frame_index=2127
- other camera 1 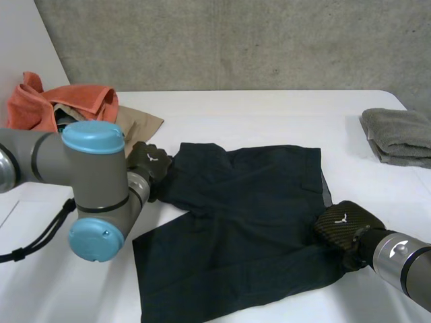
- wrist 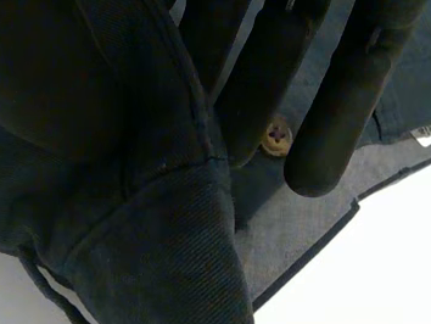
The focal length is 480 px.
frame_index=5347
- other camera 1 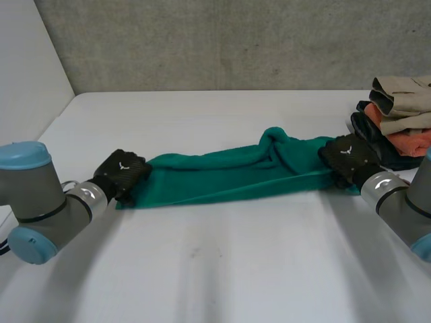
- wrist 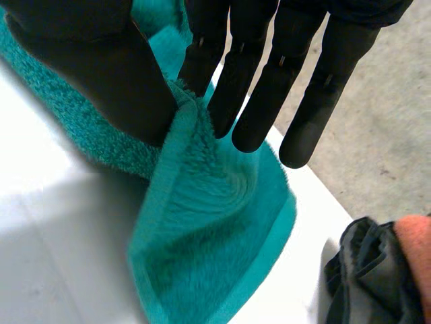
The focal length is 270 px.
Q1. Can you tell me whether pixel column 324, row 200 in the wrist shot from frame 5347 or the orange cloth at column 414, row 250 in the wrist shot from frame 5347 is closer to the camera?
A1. the orange cloth at column 414, row 250 in the wrist shot from frame 5347

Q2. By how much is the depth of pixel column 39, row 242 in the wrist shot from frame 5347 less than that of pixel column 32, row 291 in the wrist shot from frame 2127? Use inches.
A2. 0.8 inches

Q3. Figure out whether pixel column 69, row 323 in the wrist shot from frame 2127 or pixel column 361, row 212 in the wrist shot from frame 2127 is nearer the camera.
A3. pixel column 69, row 323 in the wrist shot from frame 2127

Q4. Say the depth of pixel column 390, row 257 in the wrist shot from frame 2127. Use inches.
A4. roughly 9.1 inches

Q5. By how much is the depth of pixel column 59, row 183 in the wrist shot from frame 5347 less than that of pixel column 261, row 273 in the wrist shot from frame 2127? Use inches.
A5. 1.8 inches

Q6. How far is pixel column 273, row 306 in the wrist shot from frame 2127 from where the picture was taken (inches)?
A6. roughly 7.2 inches

